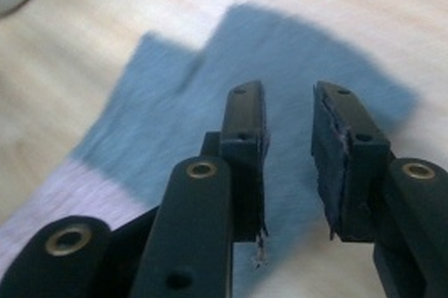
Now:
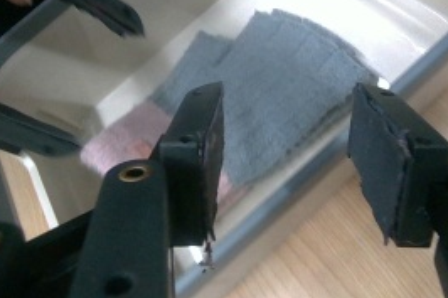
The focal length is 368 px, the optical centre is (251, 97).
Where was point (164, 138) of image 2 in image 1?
on the gripper
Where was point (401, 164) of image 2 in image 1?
on the gripper
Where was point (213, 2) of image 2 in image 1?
out of view
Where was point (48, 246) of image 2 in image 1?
on the gripper
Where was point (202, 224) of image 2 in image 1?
on the gripper
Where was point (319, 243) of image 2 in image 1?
out of view
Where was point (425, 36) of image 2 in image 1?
out of view
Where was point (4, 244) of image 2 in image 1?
on the gripper
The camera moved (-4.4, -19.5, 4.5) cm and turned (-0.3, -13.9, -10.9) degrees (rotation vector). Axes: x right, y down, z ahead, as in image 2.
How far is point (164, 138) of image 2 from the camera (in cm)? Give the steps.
Same point in image 1: it moves with the camera, so can't triangulate
Depth ≈ 7.6 cm
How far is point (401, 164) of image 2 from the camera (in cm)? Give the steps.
Same point in image 1: it moves with the camera, so can't triangulate
Depth ≈ 7.4 cm
